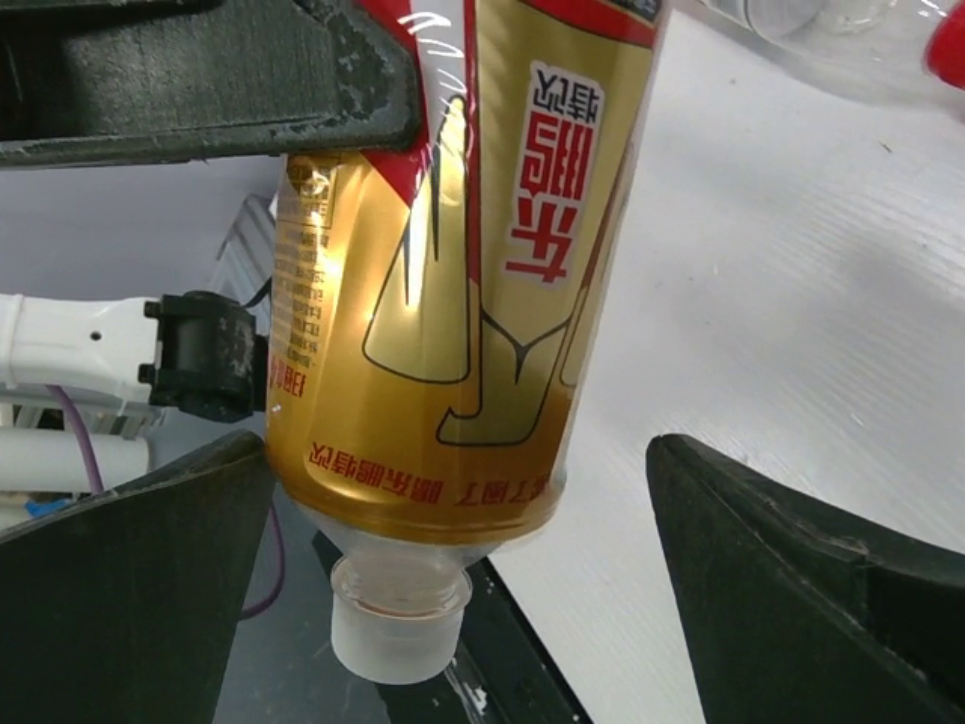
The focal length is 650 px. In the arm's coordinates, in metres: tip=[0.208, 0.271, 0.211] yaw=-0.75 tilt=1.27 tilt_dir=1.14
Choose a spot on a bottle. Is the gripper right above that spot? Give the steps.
Bottle: at (454, 287)
Going straight down, the gripper lands at: (459, 439)
Gap right in the picture ≈ 0.036 m
Gap up in the picture ≈ 0.017 m
Picture right, in the arm's axes = (cos(yaw), sin(yaw)) = (cos(-0.75), sin(-0.75)) = (0.732, -0.682)
Picture up, in the arm's axes = (-sin(yaw), cos(yaw)) = (0.682, 0.732)
Move = gap right × picture right + gap up × picture up = 0.036 × (0.732, -0.682) + 0.017 × (0.682, 0.732) = (0.038, -0.012) m
Goal = tip + move = (0.208, 0.271) + (0.038, -0.012) = (0.246, 0.259) m
Distance to move = √(0.038² + (-0.012)²) = 0.040 m
Lined up (within 0.02 m)? 0.040 ≥ 0.02, so no
